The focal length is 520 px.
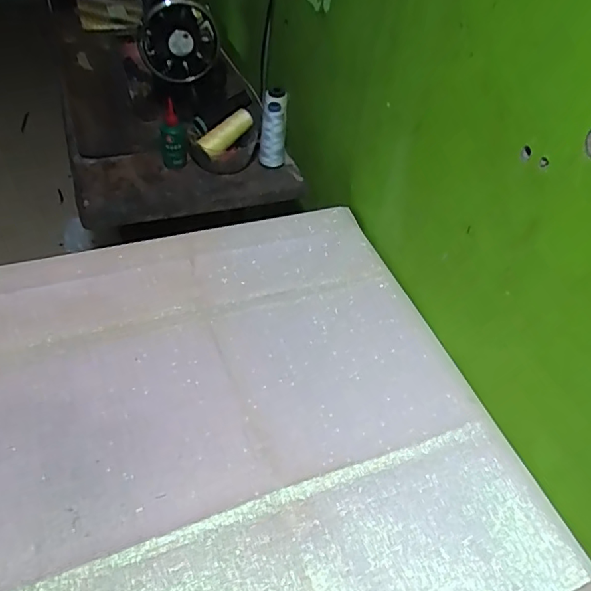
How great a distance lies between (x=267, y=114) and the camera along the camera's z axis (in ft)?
3.00

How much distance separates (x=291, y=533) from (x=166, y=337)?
29.3cm

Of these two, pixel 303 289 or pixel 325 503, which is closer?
pixel 325 503

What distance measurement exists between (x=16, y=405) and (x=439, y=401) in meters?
0.50

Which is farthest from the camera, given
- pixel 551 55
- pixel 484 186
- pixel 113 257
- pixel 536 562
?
pixel 113 257

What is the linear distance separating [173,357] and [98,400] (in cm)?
10.1

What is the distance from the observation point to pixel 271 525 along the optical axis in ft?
1.74

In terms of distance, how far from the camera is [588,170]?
0.45m

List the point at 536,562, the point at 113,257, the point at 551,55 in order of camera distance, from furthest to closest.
the point at 113,257, the point at 536,562, the point at 551,55

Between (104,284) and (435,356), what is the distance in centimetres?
46.7

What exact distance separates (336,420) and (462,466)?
150mm

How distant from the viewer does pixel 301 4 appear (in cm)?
101.2

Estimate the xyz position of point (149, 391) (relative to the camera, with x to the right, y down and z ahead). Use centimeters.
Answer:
(-17.3, 11.4, 62.2)

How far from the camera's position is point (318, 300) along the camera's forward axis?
0.76 m

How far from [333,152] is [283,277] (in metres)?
0.33

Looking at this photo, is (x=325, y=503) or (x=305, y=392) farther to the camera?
(x=305, y=392)

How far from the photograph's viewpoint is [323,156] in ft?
3.40

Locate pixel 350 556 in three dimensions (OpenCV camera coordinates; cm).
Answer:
(5.4, 25.7, 51.7)

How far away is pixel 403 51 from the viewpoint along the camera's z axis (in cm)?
69.0

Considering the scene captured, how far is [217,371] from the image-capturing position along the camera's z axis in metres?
0.66

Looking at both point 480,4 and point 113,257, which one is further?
point 113,257

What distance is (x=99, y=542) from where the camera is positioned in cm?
50.8

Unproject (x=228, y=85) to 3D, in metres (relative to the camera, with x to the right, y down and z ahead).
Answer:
(-0.130, -0.410, 1.023)
